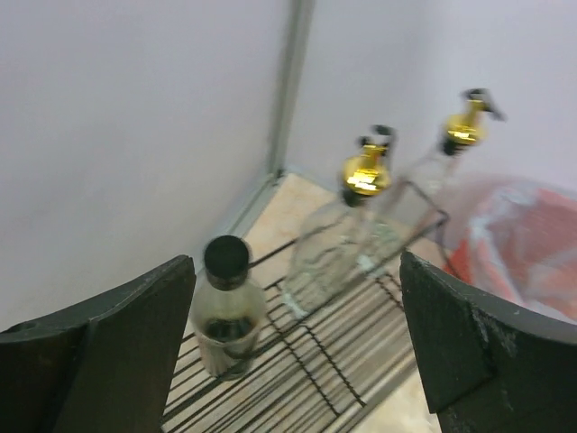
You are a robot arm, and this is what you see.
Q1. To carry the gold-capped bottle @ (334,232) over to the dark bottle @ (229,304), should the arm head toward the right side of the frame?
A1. no

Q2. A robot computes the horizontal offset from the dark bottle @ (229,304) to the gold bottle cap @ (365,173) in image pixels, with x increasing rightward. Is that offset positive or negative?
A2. positive

